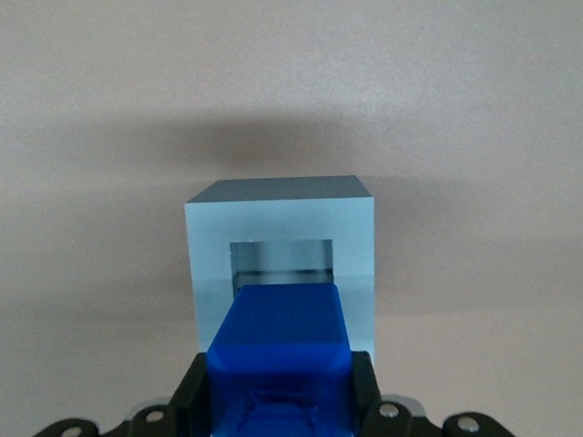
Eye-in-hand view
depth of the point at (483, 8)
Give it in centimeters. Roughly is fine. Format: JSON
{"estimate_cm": 26}
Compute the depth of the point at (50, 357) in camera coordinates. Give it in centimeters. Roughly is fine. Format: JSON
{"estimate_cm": 31}
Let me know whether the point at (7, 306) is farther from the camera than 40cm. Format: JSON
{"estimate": false}
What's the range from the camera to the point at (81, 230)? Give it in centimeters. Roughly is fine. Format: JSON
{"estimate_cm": 29}
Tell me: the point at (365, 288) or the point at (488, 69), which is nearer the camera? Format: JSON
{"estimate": "point at (365, 288)"}
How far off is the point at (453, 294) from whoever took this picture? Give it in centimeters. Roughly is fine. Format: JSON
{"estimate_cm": 29}
